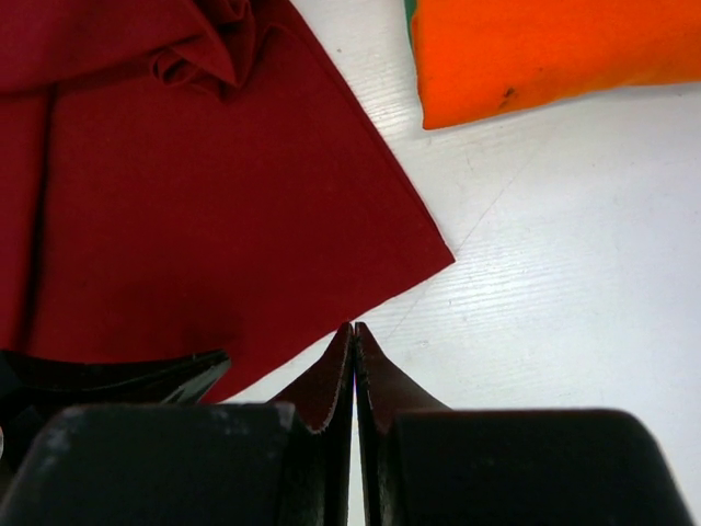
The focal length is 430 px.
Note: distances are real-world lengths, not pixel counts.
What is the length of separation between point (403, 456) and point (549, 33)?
0.196m

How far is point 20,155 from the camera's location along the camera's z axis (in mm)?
259

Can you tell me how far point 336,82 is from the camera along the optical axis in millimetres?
239

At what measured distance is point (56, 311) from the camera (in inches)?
11.45

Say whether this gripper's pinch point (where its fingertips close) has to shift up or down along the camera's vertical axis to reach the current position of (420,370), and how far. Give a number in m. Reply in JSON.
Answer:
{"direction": "down", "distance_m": 0.049}

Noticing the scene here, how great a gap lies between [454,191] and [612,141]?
9.1 centimetres

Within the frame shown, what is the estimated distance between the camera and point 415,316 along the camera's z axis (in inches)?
10.80

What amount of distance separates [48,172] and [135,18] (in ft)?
0.426

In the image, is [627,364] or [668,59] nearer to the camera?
[668,59]

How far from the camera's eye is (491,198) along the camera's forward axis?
0.251 metres

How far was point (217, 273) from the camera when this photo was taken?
27.5cm

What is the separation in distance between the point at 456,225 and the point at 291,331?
124 mm

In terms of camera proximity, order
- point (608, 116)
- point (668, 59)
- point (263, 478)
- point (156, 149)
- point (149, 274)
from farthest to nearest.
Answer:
1. point (149, 274)
2. point (156, 149)
3. point (608, 116)
4. point (668, 59)
5. point (263, 478)

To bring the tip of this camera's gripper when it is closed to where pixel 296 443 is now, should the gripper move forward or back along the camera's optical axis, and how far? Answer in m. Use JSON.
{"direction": "back", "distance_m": 0.112}

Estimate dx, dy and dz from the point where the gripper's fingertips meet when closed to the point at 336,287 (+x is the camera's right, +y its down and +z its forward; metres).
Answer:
(-0.013, -0.007, 0.122)

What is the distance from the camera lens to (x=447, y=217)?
25.6cm

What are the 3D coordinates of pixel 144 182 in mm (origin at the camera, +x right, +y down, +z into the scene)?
(-132, -53, 262)

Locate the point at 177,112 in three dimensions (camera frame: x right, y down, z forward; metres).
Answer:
(-0.105, -0.092, 0.249)

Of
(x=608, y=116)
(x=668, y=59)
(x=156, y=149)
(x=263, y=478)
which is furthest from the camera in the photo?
(x=156, y=149)

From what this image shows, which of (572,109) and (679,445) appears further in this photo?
(679,445)

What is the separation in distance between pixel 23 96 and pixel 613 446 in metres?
0.324

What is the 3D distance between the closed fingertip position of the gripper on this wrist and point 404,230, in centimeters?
12.0

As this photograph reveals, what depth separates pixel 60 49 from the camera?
0.651 feet

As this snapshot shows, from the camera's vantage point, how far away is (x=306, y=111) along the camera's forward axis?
244mm

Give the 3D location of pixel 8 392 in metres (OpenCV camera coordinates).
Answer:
(-0.127, 0.044, 0.154)

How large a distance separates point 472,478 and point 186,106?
265 mm

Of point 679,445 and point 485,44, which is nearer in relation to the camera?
point 485,44
